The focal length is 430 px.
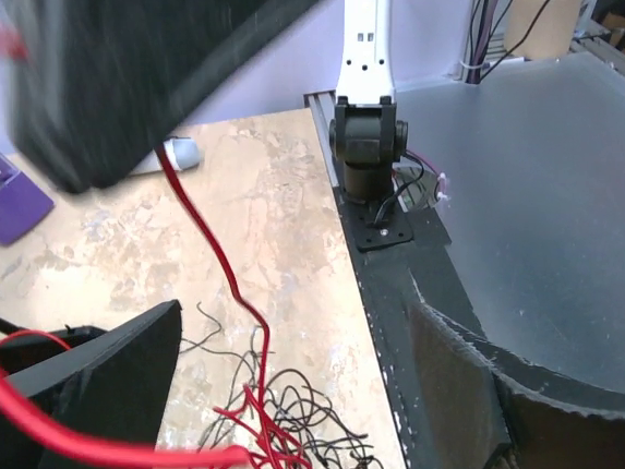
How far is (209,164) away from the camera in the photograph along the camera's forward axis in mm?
678

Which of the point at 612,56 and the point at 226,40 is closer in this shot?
the point at 226,40

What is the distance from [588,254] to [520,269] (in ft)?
0.27

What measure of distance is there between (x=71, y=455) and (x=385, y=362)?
1.212ft

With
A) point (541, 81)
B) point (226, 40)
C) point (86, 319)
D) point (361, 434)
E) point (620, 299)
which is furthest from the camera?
point (541, 81)

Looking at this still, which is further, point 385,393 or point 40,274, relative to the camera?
point 40,274

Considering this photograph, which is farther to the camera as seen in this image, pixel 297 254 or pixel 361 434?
pixel 297 254

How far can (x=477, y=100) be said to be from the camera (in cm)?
71.8

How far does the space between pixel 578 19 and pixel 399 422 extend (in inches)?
34.74

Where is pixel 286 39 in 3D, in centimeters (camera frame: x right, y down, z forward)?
(-4.4, -32.5, 71.3)

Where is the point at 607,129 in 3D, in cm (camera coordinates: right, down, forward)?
(44.4, -15.9, 63.2)

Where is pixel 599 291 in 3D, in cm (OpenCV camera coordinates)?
(30.5, 6.1, 44.3)

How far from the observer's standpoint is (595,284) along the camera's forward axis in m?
0.45

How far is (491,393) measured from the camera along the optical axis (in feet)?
0.27

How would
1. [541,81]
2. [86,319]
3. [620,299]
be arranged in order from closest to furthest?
[620,299]
[86,319]
[541,81]

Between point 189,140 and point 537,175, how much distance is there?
1.665 feet

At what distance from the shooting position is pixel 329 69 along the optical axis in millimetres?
757

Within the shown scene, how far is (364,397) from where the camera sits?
1.310ft

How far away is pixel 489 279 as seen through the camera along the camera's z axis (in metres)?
0.47

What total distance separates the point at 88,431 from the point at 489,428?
0.267 ft

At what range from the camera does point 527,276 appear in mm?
466

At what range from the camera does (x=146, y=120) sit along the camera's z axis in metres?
0.06

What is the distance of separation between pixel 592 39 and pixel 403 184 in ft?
1.95
